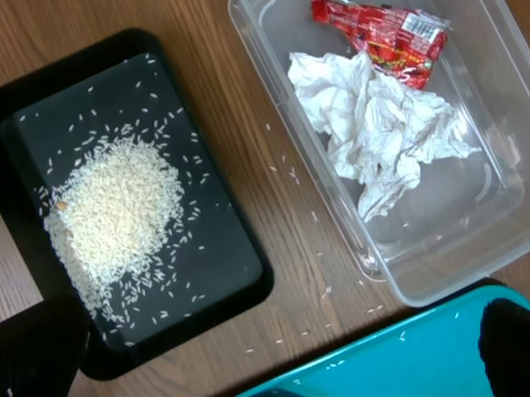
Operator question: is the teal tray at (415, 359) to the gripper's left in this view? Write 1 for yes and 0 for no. 0
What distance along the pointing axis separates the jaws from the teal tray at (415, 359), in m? About 0.218 m along the axis.
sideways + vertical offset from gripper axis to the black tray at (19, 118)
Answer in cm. Shift 25.2 cm left and 5.6 cm down.
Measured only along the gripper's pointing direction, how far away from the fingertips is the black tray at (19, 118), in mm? Roughly 298 mm ahead of the tips.
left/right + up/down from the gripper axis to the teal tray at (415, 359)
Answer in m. Move the gripper 0.131 m right and 0.283 m down.
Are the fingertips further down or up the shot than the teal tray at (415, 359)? The fingertips are further up in the shot.
